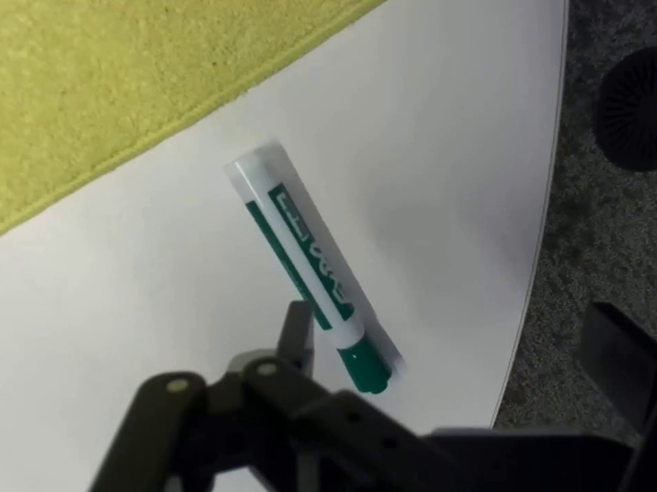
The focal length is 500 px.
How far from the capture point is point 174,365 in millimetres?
248

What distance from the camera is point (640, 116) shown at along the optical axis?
92.6cm

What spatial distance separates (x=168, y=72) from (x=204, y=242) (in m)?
0.073

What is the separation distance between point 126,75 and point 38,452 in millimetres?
193

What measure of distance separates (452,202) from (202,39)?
0.409 feet

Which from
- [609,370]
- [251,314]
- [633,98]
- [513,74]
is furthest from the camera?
[633,98]

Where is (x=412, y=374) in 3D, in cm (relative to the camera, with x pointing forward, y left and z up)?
(24.8, -4.2, -6.4)

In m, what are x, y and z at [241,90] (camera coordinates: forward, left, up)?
(0.210, 0.036, 0.064)

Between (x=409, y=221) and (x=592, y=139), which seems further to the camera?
(x=592, y=139)

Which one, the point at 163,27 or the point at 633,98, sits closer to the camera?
the point at 163,27

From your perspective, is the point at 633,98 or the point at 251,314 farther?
the point at 633,98

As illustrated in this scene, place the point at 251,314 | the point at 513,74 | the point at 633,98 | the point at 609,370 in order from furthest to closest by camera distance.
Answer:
the point at 633,98 > the point at 251,314 > the point at 513,74 > the point at 609,370

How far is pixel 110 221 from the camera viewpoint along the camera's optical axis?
227 millimetres

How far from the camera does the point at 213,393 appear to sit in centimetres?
11.4

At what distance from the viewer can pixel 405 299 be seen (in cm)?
23.6

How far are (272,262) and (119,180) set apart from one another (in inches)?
2.94

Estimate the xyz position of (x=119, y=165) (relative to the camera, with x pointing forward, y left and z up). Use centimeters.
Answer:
(22.0, 8.9, 3.5)

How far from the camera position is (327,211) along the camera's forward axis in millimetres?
225

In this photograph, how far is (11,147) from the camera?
21.7 cm

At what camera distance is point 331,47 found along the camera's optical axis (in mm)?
205

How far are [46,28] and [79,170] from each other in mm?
56

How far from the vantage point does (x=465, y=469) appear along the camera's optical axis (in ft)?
0.249

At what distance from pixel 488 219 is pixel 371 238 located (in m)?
0.053
